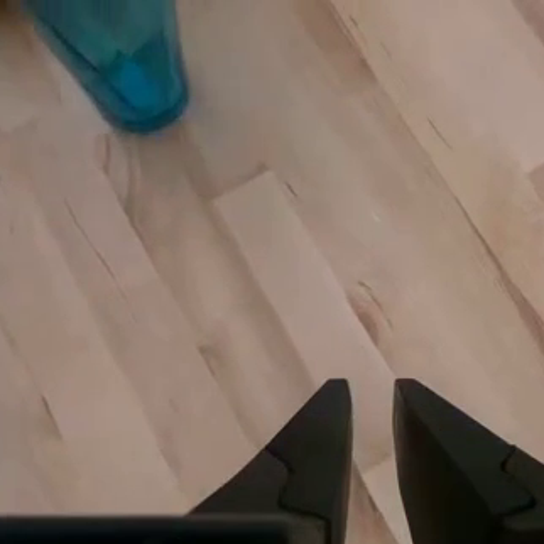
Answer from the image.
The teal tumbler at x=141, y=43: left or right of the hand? Left, as far as I can tell.
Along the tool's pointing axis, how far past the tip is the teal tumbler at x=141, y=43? I'd say 23 centimetres.
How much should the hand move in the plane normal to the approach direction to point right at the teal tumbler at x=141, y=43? It's 11 centimetres to the left and 9 centimetres up.
